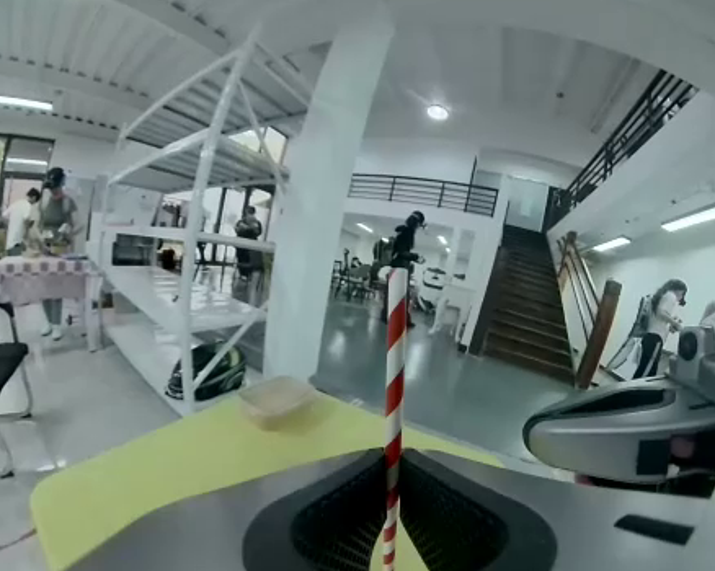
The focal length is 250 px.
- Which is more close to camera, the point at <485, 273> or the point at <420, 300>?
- the point at <485, 273>
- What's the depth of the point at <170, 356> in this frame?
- 1.56 m
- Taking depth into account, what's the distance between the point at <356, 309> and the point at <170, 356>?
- 2.83 m
